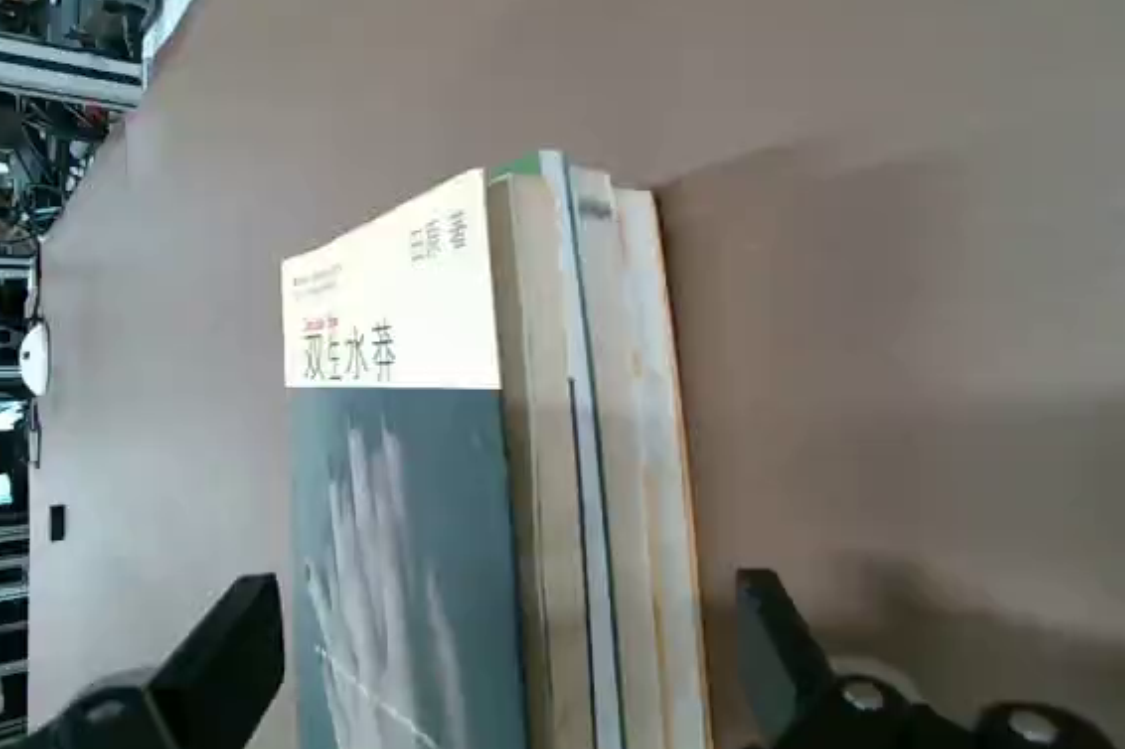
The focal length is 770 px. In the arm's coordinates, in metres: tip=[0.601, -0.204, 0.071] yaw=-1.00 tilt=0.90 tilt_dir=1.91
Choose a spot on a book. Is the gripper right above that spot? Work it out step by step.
Book: at (398, 483)
Going straight down, the gripper lands at: (734, 525)
Error right in the picture ≈ -0.075 m
Error up in the picture ≈ 0.008 m
Picture right, in the arm's axes = (cos(yaw), sin(yaw)) = (cos(-1.00), sin(-1.00)) = (0.540, -0.841)
Picture up, in the arm's axes = (-sin(yaw), cos(yaw)) = (0.841, 0.540)
Move = error right × picture right + error up × picture up = -0.075 × (0.540, -0.841) + 0.008 × (0.841, 0.540) = (-0.034, 0.067) m
Goal = tip + move = (0.601, -0.204) + (-0.034, 0.067) = (0.567, -0.137) m
Distance to move = √((-0.034)² + 0.067²) = 0.075 m
Lined up (within 0.02 m)? 0.075 ≥ 0.02, so no
